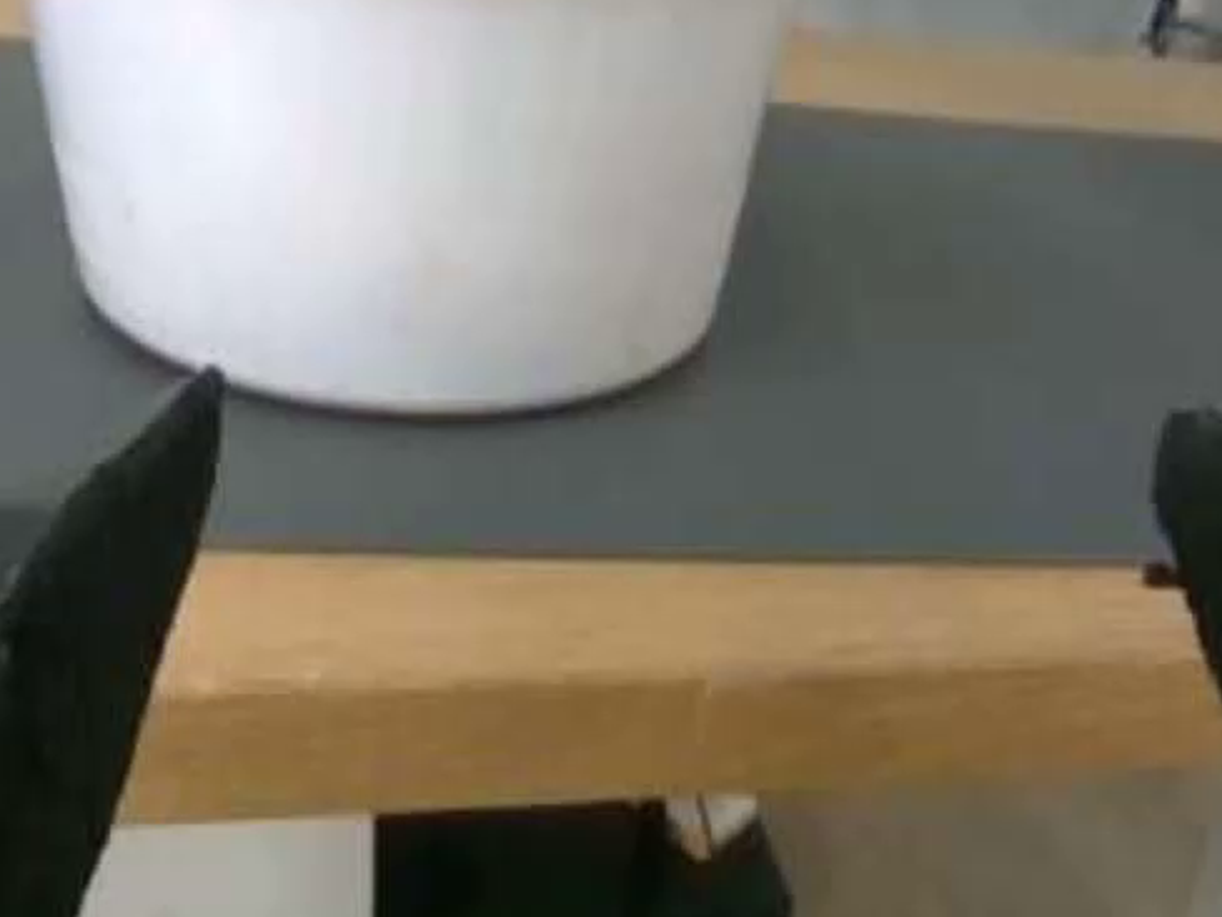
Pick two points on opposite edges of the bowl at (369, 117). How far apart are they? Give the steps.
Real span ~ 18.4 cm
Opposite edges: (38, 76), (751, 165)
Span in pixels = sqrt((751 - 38)**2 + (165 - 76)**2) = 719 px
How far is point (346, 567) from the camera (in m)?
0.260
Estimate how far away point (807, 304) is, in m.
0.406
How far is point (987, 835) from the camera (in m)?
1.511
